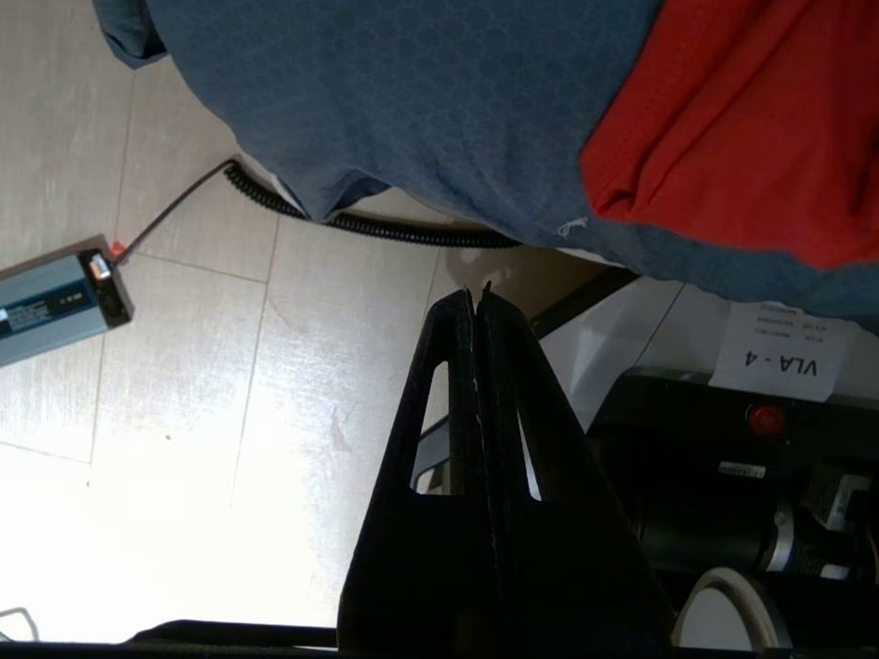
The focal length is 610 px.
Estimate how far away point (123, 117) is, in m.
0.716
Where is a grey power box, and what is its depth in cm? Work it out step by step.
Position in the image: (54, 304)
Edges: (15, 273), (44, 351)
Size in the image = √((44 - 15)² + (351 - 273)²) = 83 px
Real size ≈ 10.2 cm
Distance = focal length · real size / size in the image = 610 · 10.2 / 83 = 75.0 cm
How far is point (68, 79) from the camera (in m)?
0.703
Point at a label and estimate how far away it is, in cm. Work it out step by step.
Position in the image: (785, 346)
Edges: (724, 339), (839, 370)
Size in the image = √((839 - 724)² + (370 - 339)²) = 119 px
Real size ≈ 9.7 cm
Distance = focal length · real size / size in the image = 610 · 9.7 / 119 = 49.7 cm
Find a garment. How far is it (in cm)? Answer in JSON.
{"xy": [802, 137], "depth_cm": 16.5}
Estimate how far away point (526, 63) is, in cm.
18.6
